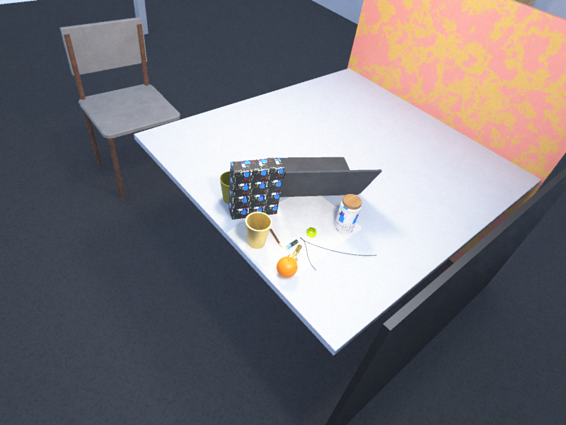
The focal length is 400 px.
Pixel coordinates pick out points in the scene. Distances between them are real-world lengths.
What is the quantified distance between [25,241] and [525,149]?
248.5cm

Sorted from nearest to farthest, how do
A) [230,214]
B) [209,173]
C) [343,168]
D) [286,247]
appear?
[286,247] → [230,214] → [209,173] → [343,168]

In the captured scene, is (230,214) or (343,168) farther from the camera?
(343,168)

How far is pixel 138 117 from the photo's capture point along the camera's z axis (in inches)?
87.30

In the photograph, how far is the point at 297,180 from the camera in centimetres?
138.5

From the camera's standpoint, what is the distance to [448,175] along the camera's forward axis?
5.723ft

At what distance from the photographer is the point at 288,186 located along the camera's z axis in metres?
1.426

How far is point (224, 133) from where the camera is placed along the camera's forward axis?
1765 millimetres

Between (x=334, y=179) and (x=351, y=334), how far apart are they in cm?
53.1

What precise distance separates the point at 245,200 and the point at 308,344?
34.60 inches

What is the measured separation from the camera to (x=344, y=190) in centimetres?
151.8

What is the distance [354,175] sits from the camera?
1389 millimetres

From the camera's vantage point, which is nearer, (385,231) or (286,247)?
(286,247)

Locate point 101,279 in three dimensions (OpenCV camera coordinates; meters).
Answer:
(-0.900, 0.332, 2.000)

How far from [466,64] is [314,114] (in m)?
0.729

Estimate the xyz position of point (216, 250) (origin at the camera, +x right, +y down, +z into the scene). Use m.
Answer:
(-0.364, 0.208, 2.216)

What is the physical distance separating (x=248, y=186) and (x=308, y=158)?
456 mm

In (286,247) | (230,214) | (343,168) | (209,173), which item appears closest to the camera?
(286,247)

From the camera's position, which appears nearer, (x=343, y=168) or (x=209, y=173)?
(x=209, y=173)

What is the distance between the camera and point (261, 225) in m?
1.331

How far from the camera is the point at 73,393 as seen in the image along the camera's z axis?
1616 millimetres

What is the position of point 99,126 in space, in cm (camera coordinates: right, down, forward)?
(-96.6, -45.2, 212.1)

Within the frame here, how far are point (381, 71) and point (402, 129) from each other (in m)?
0.454
